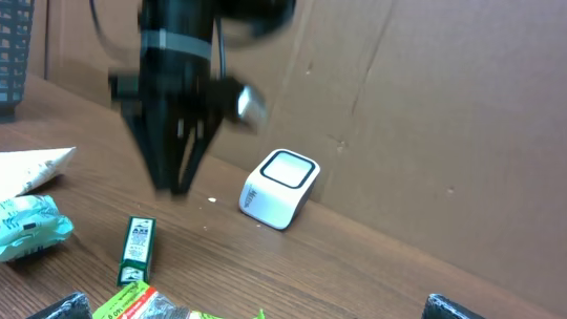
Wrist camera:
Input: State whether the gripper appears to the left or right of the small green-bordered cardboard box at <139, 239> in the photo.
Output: right
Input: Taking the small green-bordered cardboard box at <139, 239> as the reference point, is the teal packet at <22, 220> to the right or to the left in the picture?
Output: left
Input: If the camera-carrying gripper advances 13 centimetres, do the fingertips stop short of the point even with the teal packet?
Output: yes
